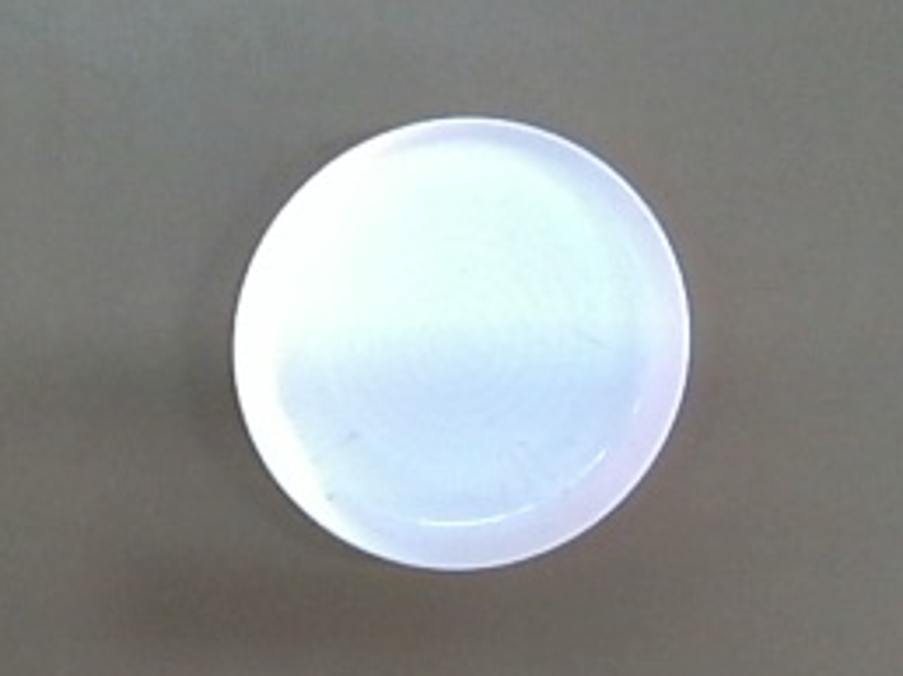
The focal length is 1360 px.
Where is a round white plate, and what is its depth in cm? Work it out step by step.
Position in the image: (463, 327)
Edges: (236, 345), (687, 345)
Apparent span = 687 - 236 = 451 px
True span: about 18.3 cm
Distance = focal length * true span / apparent span = 1360 * 18.3 / 451 = 55.2 cm
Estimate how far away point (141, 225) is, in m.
0.553
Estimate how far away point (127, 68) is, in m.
0.539
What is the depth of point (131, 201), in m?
0.550
